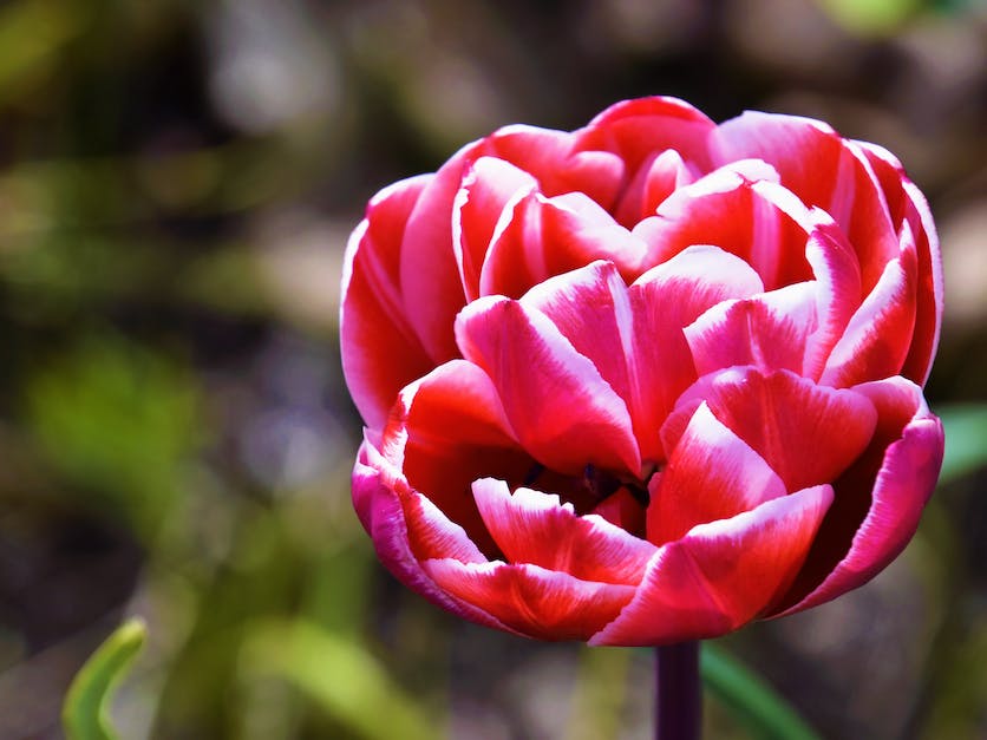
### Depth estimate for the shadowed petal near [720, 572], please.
~26.4 cm

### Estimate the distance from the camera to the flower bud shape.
~28.2 cm

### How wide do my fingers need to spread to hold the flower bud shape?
~7.7 cm

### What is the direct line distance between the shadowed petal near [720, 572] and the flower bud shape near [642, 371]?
~3.1 cm

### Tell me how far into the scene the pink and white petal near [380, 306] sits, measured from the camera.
~30.8 cm

